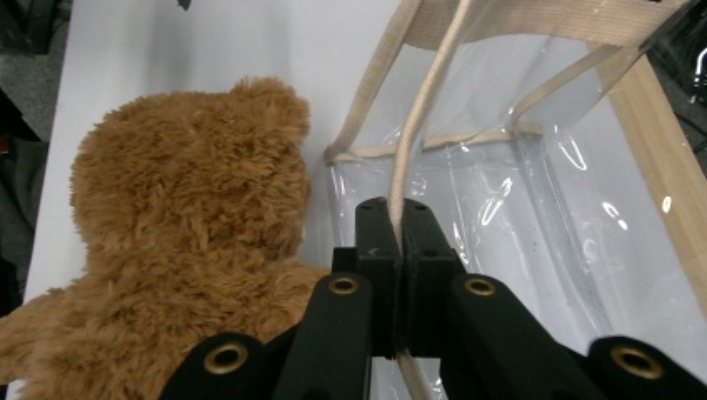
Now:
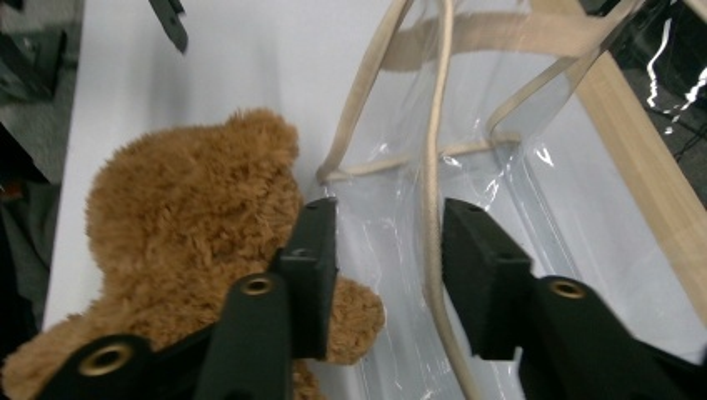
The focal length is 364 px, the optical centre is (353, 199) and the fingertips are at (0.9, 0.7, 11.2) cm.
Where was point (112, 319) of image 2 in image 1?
[94, 302]
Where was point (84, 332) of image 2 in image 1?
[63, 315]
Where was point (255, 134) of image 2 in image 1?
[263, 106]
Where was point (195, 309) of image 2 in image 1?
[187, 298]
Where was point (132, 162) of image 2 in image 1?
[124, 128]
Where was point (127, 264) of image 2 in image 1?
[114, 242]
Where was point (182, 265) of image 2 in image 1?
[175, 248]
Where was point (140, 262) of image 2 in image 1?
[129, 241]
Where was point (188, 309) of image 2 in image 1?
[179, 298]
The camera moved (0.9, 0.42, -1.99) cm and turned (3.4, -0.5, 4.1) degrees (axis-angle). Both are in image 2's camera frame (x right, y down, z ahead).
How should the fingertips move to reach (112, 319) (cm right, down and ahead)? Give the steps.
In image 1: (94, 302)
Lens distortion: small
With the camera's turn undone = (94, 302) rotated by (-3.4, 0.5, -4.1) degrees = (102, 344)
Disparity in y = 344 - 319 = 25 px
Pixels from centre = 344 - 199 = 145 px
Depth = (focal length * move down - pixels from centre * move ahead) / disparity = (364 * 0.42 - 145 * (-1.99)) / 25 = (152.88 - (-288.55)) / 25 = 441.43 / 25 = 17.7 cm
Right of the camera = (x - centre x) * depth / focal length = (112 - 353) * 17.7 / 364 = -11.7 cm
Down from the camera = (y - centre y) * depth / focal length = (319 - 199) * 17.7 / 364 = 5.8 cm
From the fingertips = (right, down, depth) - fingertips = (-11.7, 5.8, 17.7) - (0.9, 0.7, 11.2) = (-12.6, 5.1, 6.5) cm
Between the fingers? no
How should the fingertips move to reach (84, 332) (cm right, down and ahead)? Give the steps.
In image 1: (63, 315)
Lens distortion: small
With the camera's turn undone = (63, 315) rotated by (-3.4, 0.5, -4.1) degrees = (72, 359)
Disparity in y = 359 - 332 = 27 px
Pixels from centre = 359 - 199 = 160 px
Depth = (focal length * move down - pixels from centre * move ahead) / disparity = (364 * 0.42 - 160 * (-1.99)) / 27 = (152.88 - (-318.4)) / 27 = 471.28 / 27 = 17.5 cm
Right of the camera = (x - centre x) * depth / focal length = (84 - 353) * 17.5 / 364 = -12.9 cm
Down from the camera = (y - centre y) * depth / focal length = (332 - 199) * 17.5 / 364 = 6.4 cm
From the fingertips = (right, down, depth) - fingertips = (-12.9, 6.4, 17.5) - (0.9, 0.7, 11.2) = (-13.8, 5.7, 6.3) cm
Between the fingers? no
